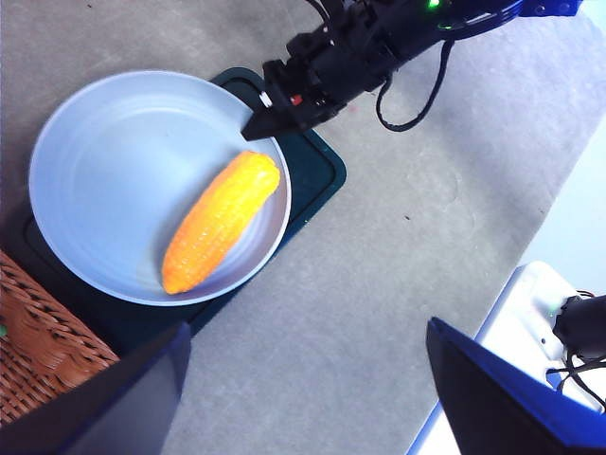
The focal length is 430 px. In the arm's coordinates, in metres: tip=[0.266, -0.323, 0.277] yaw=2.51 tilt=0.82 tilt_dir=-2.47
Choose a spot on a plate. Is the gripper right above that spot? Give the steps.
Plate: at (114, 180)
Spot straight below the gripper: (225, 389)
Offset right in the image ≈ -0.108 m
Offset up in the image ≈ 0.163 m
Image right, in the arm's axes = (cos(yaw), sin(yaw)) = (cos(2.51), sin(2.51)) = (-0.807, 0.590)
Image up, in the arm's axes = (-sin(yaw), cos(yaw)) = (-0.590, -0.807)
Move = offset right × image right + offset up × image up = -0.108 × (-0.807, 0.590) + 0.163 × (-0.590, -0.807) = (-0.009, -0.195) m
New position = tip + move = (0.266, -0.323) + (-0.009, -0.195) = (0.257, -0.518) m
Distance to move = √((-0.009)² + (-0.195)²) = 0.195 m
Lined up (within 0.02 m)? 0.195 ≥ 0.02, so no
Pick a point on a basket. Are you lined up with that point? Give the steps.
Basket: at (37, 351)
Spot straight below the gripper: (225, 389)
Offset right in the image ≈ -0.130 m
Offset up in the image ≈ 0.020 m
Image right, in the arm's axes = (cos(yaw), sin(yaw)) = (cos(2.51), sin(2.51)) = (-0.807, 0.590)
Image up, in the arm's axes = (-sin(yaw), cos(yaw)) = (-0.590, -0.807)
Move = offset right × image right + offset up × image up = -0.130 × (-0.807, 0.590) + 0.020 × (-0.590, -0.807) = (0.093, -0.093) m
New position = tip + move = (0.266, -0.323) + (0.093, -0.093) = (0.359, -0.416) m
Distance to move = √(0.093² + (-0.093)²) = 0.132 m
Lined up (within 0.02 m)? 0.132 ≥ 0.02, so no
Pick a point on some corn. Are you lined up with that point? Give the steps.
Corn: at (221, 219)
Spot straight below the gripper: (225, 389)
Offset right in the image ≈ -0.019 m
Offset up in the image ≈ 0.122 m
Image right, in the arm's axes = (cos(yaw), sin(yaw)) = (cos(2.51), sin(2.51)) = (-0.807, 0.590)
Image up, in the arm's axes = (-sin(yaw), cos(yaw)) = (-0.590, -0.807)
Move = offset right × image right + offset up × image up = -0.019 × (-0.807, 0.590) + 0.122 × (-0.590, -0.807) = (-0.057, -0.110) m
New position = tip + move = (0.266, -0.323) + (-0.057, -0.110) = (0.209, -0.433) m
Distance to move = √((-0.057)² + (-0.110)²) = 0.124 m
Lined up (within 0.02 m)? 0.124 ≥ 0.02, so no
